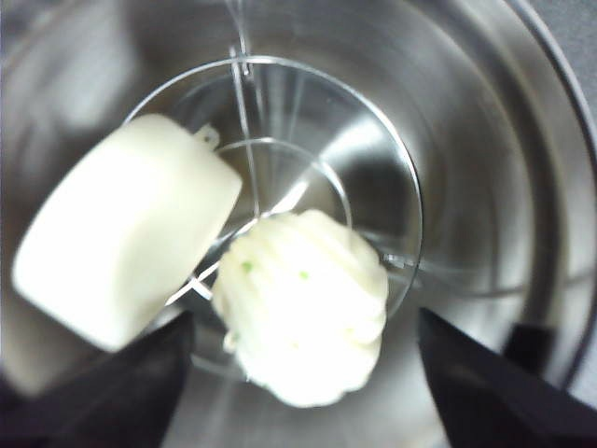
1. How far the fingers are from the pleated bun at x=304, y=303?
Approx. 0.5 inches
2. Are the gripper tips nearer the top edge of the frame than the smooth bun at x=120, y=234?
No
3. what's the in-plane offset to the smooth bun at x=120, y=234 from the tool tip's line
1.8 inches left; 1.3 inches up
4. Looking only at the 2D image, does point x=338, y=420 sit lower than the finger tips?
Yes
